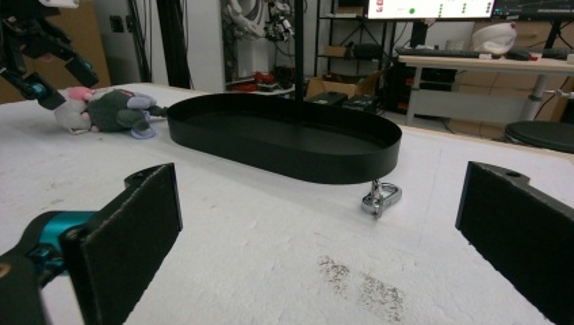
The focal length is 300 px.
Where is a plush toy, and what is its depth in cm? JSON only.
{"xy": [118, 110], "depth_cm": 35.8}
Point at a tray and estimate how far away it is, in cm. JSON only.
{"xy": [320, 144], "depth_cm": 34.9}
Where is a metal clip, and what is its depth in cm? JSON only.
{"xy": [377, 202], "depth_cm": 22.6}
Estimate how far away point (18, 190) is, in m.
0.251
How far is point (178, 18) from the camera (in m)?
1.324
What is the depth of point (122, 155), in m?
0.317
